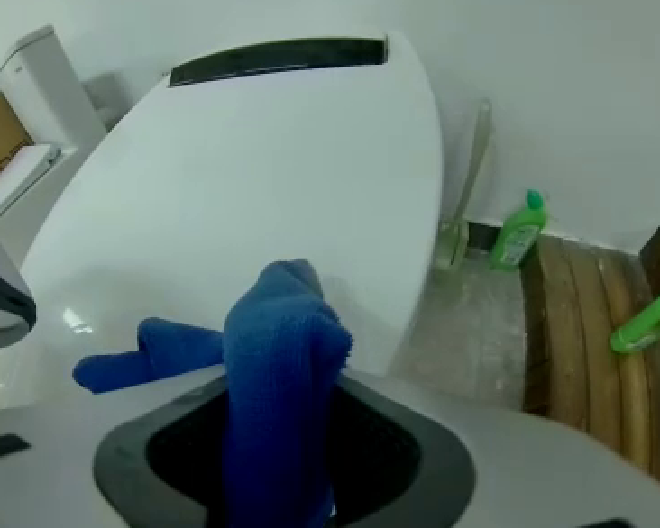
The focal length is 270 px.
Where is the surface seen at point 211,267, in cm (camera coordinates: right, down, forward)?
(-7.3, 0.3, 15.9)

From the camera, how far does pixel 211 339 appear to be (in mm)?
119

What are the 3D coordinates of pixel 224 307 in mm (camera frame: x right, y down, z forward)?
(-59, 25, 146)

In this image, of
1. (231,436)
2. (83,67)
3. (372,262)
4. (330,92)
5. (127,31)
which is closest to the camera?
(231,436)

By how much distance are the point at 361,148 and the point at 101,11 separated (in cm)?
88.5

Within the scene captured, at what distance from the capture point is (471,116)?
46.1 centimetres

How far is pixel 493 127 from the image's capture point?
1.519 ft

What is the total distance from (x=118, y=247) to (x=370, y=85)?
0.27 metres

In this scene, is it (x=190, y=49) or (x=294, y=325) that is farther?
(x=190, y=49)

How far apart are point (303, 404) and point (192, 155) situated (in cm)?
22.8

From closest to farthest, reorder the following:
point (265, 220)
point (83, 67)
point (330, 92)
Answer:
point (265, 220)
point (330, 92)
point (83, 67)

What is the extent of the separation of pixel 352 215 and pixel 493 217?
0.61 m

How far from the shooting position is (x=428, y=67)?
0.41 metres

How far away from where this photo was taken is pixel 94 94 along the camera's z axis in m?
0.65

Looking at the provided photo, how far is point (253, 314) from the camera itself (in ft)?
0.30

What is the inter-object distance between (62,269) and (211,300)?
0.528 ft

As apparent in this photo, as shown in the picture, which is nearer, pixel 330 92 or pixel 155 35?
pixel 330 92

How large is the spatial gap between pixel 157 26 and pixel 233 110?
0.55 m

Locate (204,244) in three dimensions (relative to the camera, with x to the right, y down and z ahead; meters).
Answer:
(-0.083, -0.012, 0.168)

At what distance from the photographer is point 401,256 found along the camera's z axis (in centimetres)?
14.8

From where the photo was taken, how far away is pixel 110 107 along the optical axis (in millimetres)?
678

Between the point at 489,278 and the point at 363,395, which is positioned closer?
the point at 363,395

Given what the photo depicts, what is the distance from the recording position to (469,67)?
39.0 cm
